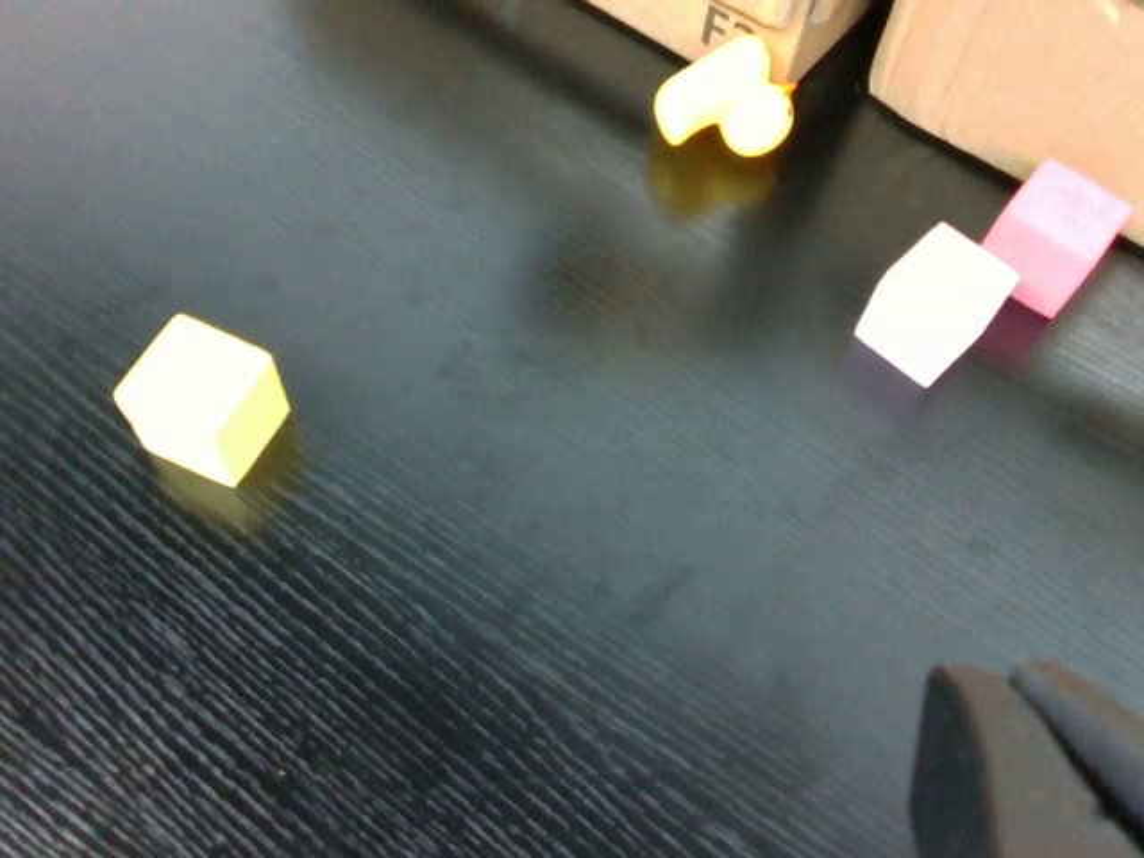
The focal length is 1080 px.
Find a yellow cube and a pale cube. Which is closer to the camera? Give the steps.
Yellow cube: at (201, 397), depth ≈ 33.8 cm
Pale cube: at (933, 304), depth ≈ 37.6 cm
Compare the depths: 33.8 < 37.6
Closer: yellow cube
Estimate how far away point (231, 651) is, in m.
0.334
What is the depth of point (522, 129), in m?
0.448
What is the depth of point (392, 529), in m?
0.358
